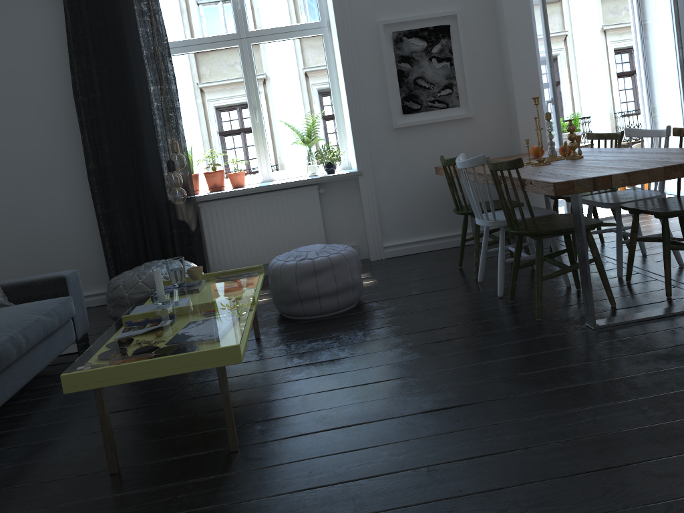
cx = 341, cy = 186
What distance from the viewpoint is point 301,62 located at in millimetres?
5312

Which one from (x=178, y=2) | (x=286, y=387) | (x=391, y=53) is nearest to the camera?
(x=286, y=387)

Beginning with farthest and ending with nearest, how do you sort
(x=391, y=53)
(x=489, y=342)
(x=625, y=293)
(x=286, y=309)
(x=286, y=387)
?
(x=391, y=53), (x=286, y=309), (x=625, y=293), (x=489, y=342), (x=286, y=387)

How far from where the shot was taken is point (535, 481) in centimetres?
167

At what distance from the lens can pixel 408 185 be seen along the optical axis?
16.3 feet

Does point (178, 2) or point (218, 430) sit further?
point (178, 2)

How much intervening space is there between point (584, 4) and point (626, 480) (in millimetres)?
13596

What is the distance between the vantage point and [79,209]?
4771mm

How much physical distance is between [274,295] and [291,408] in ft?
4.35

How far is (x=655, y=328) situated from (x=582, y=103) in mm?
11902

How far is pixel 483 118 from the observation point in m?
4.98

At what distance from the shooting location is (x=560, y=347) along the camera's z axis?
2.58 meters

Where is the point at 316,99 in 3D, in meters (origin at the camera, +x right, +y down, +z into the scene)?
(-0.23, -0.79, 5.34)

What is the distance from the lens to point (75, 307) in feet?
11.8

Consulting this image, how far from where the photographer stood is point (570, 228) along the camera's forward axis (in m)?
2.91

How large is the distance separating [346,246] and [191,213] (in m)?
1.51

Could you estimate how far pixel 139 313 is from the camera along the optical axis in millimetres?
9125

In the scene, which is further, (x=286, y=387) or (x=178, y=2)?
(x=178, y=2)

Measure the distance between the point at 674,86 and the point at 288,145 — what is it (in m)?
12.4

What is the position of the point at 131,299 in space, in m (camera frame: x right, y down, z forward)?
(-1.38, 0.74, 3.85)

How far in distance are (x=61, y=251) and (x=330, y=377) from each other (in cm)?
312

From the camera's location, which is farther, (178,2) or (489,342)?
(178,2)

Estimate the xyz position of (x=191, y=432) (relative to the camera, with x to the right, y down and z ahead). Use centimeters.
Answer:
(-59, 96, 229)
